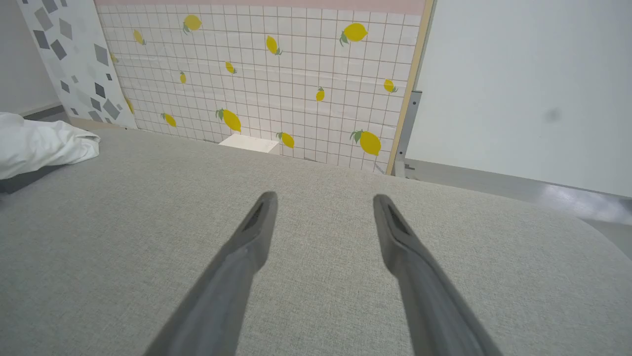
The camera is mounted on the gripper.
From the viewpoint of this photo, point (157, 194) is 13.6 in away.
From the viewpoint of this photo, point (256, 138) is 41.7 in away.
From the viewpoint of this photo, point (411, 64) is 29.5 in away.
From the viewpoint of this photo, point (185, 94) is 41.3 in away.
From the viewpoint of this photo, point (248, 91) is 37.8 in away.
